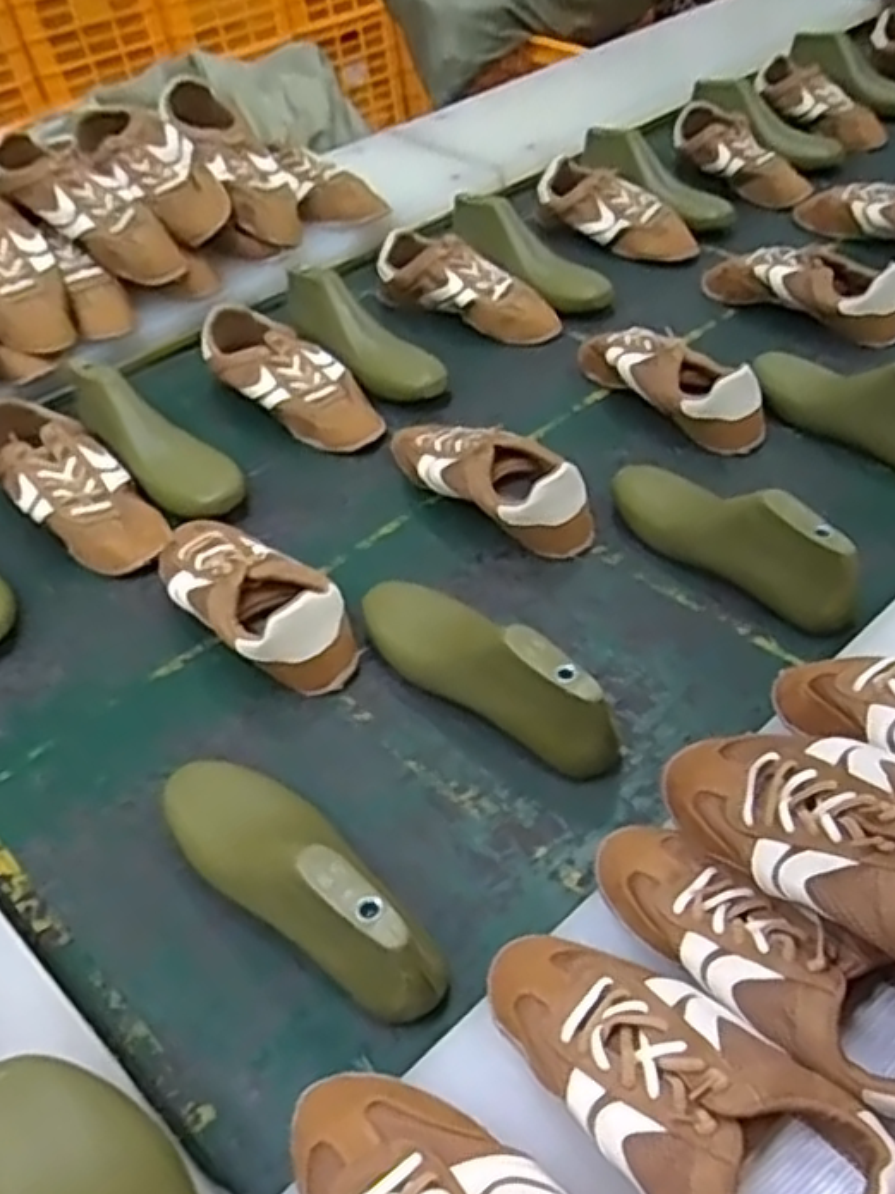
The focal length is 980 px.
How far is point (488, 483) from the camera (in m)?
0.876
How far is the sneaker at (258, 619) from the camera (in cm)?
81.3
